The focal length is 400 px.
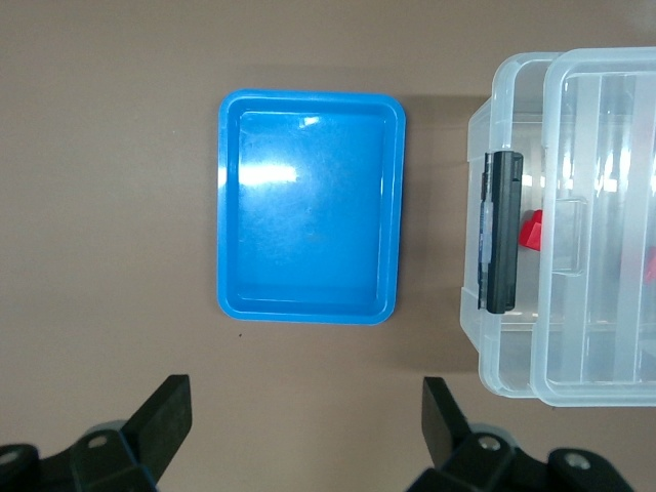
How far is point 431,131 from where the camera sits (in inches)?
23.10

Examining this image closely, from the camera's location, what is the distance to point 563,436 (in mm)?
644

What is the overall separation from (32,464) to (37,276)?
0.640m

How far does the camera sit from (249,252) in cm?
60.6

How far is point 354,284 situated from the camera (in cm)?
61.3

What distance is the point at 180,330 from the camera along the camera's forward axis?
622 mm

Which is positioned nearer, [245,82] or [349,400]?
[245,82]

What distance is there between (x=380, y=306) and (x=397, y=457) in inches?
10.34

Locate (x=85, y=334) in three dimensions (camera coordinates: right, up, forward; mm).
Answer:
(-388, -133, 623)

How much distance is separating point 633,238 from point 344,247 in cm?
36.2

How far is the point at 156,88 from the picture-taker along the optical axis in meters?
0.579

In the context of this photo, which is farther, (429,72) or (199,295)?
(199,295)

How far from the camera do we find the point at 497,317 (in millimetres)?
446

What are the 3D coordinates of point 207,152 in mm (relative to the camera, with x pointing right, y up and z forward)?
(-184, 146, 590)

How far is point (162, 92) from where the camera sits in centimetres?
57.9

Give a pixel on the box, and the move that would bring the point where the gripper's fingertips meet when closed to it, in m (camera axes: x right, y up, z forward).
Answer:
(502, 374), offset (0.219, -0.089, 0.317)

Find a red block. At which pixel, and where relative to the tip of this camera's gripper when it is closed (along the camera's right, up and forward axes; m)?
(531,230), offset (0.298, 0.091, 0.403)

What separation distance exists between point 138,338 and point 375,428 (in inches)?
15.95

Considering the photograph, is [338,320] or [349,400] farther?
[349,400]
